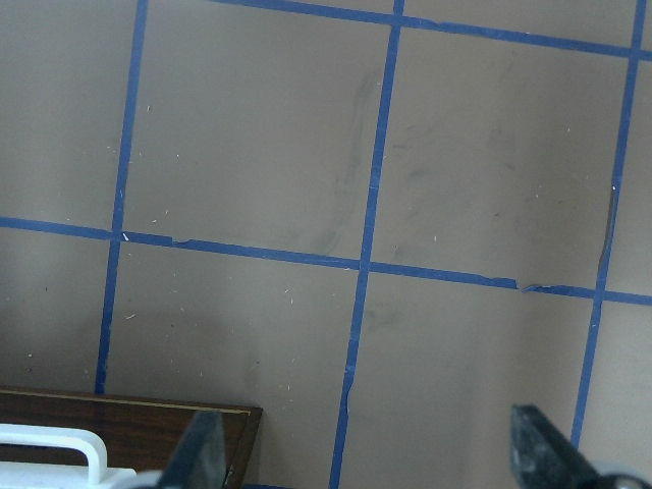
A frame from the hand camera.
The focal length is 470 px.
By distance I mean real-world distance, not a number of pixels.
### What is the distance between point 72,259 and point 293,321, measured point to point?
223 mm.

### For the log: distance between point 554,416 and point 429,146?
301 mm.

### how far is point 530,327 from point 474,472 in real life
158 mm.

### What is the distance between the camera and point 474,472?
481 mm.

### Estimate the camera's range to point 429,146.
460 mm.

